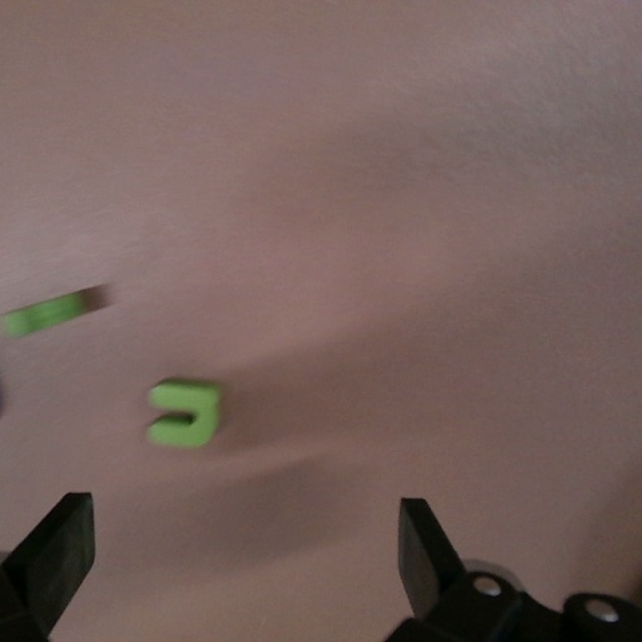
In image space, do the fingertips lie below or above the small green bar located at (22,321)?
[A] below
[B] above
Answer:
A
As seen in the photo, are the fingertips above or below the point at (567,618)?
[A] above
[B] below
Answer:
A
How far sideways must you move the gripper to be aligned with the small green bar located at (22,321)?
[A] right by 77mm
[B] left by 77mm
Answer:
B
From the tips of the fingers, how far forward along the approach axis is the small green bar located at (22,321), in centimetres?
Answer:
1.6cm
